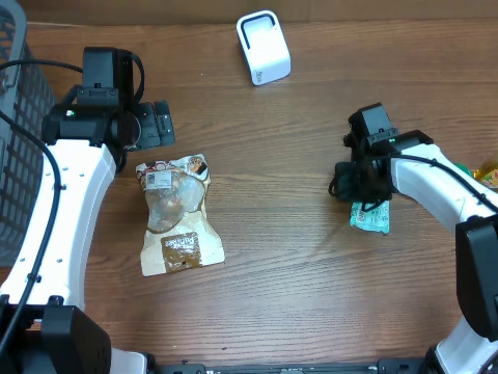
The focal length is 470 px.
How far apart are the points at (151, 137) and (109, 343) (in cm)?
31.7
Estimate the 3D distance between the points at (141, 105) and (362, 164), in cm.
36.4
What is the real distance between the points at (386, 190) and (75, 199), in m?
0.544
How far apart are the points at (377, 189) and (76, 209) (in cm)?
48.8
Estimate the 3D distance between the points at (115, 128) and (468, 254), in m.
0.394
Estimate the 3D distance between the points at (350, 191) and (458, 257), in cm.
33.7
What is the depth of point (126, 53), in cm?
59.3
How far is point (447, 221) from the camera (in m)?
0.545
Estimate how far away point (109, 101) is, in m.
0.569
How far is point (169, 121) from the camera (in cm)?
72.3
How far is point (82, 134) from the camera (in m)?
0.502
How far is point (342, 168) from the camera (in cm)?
82.8
